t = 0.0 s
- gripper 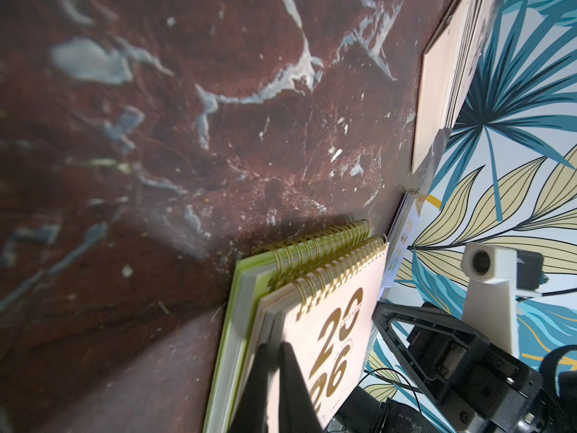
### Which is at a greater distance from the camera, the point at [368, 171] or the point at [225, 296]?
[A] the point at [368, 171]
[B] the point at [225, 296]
A

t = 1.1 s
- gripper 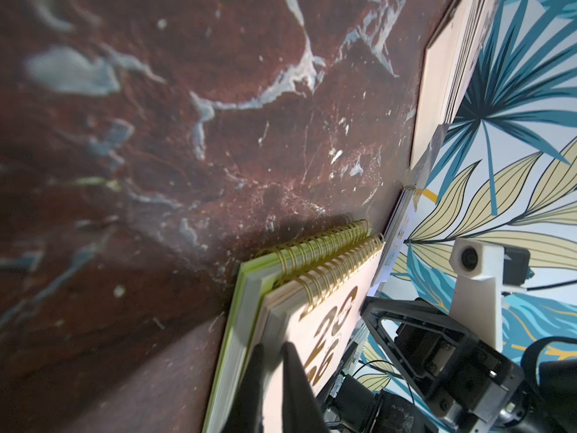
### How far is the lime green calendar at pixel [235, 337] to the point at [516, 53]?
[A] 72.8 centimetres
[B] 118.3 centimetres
A

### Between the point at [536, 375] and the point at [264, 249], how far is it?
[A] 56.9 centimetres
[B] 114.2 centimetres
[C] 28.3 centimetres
C

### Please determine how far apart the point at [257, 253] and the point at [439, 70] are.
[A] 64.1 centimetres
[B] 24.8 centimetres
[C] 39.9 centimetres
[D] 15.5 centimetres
B

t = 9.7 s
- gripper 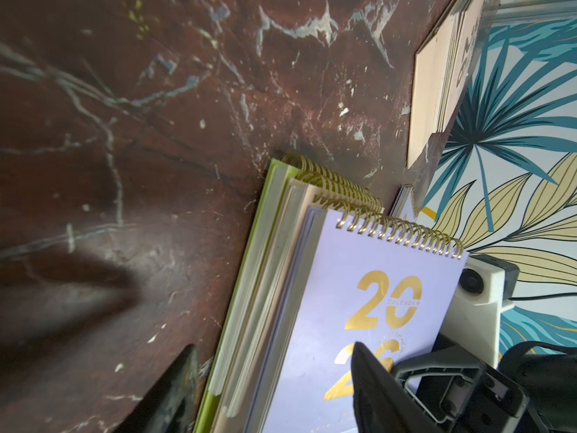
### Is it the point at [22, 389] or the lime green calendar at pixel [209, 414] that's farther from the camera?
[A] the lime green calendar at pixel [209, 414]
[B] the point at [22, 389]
A

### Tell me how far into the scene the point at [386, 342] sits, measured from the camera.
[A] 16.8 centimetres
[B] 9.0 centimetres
A

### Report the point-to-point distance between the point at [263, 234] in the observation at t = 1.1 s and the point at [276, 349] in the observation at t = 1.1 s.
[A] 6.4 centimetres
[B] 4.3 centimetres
B

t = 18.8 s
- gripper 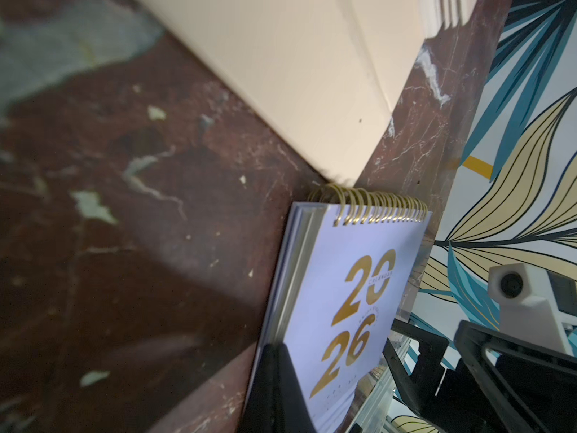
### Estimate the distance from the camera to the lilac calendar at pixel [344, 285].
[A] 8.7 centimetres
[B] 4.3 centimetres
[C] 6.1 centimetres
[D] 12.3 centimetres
D

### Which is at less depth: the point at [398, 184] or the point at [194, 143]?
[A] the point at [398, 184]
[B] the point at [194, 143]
B

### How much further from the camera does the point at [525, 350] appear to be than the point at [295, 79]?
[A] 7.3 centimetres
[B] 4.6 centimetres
A

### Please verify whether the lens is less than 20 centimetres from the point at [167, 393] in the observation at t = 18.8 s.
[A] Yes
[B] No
A

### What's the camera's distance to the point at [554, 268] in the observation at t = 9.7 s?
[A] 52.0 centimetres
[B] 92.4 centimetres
A

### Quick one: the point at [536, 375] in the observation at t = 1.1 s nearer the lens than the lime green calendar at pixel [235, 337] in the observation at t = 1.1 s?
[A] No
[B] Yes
A

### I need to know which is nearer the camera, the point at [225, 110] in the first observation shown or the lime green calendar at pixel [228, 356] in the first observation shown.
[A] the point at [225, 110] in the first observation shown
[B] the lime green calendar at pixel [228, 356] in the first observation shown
A

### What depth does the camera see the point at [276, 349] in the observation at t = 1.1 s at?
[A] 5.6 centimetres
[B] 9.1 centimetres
B

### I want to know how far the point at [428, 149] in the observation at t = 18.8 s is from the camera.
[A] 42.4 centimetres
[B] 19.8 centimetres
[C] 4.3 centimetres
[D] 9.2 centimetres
B

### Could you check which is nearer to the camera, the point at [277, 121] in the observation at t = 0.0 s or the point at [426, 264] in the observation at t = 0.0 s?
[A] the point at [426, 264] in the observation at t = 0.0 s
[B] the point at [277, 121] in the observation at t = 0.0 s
B

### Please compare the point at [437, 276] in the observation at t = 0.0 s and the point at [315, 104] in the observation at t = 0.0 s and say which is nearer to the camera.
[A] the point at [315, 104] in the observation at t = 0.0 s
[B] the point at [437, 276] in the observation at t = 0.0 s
A

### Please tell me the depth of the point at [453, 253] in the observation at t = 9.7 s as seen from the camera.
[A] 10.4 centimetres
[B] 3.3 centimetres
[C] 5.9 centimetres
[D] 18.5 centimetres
D

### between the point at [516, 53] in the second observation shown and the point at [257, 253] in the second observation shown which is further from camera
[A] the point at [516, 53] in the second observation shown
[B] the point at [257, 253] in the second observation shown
A

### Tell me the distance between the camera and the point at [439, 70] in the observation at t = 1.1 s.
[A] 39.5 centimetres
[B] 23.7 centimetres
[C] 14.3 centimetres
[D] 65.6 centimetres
B

